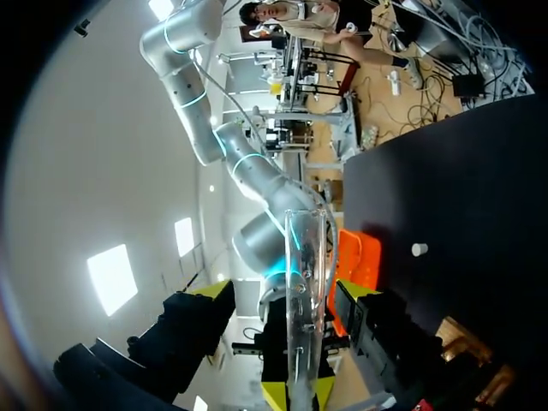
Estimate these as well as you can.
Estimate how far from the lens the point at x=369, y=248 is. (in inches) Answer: 15.2 in
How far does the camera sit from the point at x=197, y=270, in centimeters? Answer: 329.8 cm
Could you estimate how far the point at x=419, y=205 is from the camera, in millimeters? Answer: 261 mm
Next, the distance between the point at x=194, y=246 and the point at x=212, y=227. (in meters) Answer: 1.017 m
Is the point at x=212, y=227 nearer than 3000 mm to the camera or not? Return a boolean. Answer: false
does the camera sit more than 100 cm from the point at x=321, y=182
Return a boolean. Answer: true
